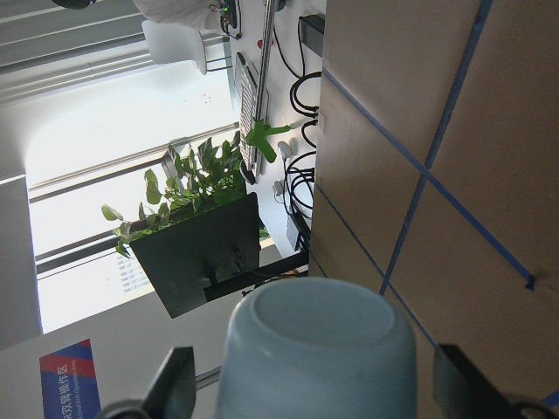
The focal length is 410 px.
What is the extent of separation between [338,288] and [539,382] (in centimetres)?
38.0

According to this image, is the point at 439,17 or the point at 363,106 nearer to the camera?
the point at 439,17

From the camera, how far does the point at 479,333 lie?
472 millimetres

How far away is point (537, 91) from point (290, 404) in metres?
0.300

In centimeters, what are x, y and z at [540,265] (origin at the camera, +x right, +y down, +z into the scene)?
(22.8, 5.0, 35.7)

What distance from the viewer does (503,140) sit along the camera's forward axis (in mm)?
346

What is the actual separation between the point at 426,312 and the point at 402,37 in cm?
36.1

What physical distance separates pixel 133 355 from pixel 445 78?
2492 millimetres

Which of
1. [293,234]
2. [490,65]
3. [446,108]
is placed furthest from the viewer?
[293,234]

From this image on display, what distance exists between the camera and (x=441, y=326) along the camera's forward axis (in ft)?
1.781

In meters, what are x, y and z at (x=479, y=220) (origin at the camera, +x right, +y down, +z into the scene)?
(0.198, 0.011, 0.405)

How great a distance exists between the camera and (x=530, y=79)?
0.303 metres

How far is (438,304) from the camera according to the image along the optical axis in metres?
0.528

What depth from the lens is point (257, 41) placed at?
99.4cm

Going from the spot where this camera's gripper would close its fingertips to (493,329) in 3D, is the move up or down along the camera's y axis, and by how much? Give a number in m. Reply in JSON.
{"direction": "down", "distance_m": 0.074}

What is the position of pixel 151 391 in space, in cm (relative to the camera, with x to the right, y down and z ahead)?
(-3.7, 5.2, 11.6)

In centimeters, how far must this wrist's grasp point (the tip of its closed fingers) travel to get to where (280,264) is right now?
102.4

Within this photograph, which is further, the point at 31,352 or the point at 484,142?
the point at 31,352

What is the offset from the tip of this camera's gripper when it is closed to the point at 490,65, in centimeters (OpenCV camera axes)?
(15.9, -17.6, 17.2)

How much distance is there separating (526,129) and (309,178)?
57.4cm

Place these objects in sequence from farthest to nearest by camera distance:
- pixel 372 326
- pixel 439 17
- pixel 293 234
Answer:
1. pixel 293 234
2. pixel 439 17
3. pixel 372 326

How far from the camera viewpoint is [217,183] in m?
3.083

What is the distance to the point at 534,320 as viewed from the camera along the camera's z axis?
38.6 centimetres

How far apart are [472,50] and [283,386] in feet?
1.093

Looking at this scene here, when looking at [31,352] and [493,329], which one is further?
[31,352]

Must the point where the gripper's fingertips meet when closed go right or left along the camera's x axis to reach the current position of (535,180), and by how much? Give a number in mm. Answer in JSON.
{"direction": "right", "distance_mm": 195}

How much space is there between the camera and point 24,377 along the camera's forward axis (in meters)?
2.336
